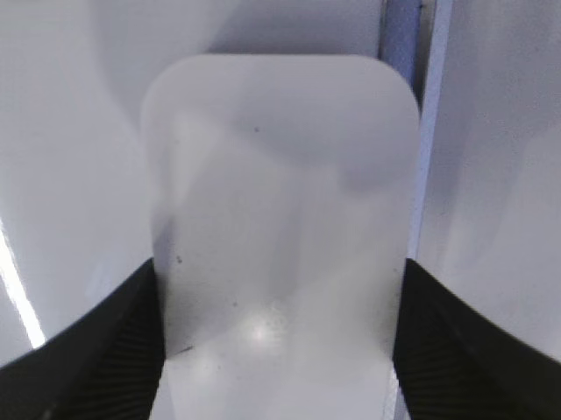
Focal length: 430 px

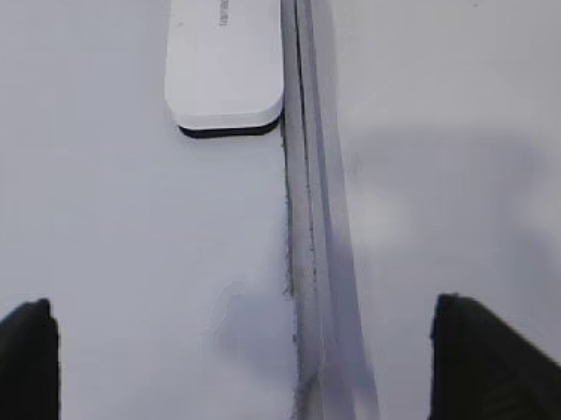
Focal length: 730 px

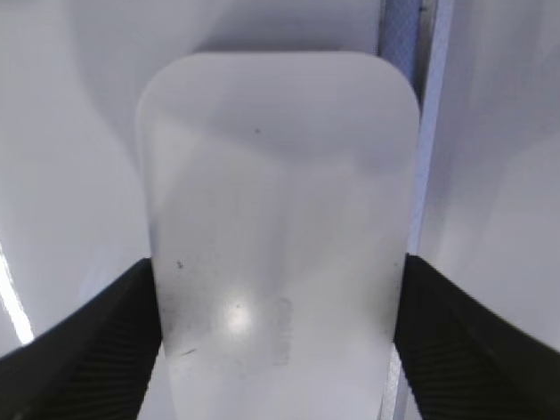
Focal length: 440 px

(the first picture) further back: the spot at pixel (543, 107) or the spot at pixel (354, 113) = the spot at pixel (543, 107)
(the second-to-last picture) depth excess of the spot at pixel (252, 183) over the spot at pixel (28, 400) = 0.252 m
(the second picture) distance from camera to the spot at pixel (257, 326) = 0.315 m
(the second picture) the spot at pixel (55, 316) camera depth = 0.321 m
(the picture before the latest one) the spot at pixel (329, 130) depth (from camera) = 0.378 m
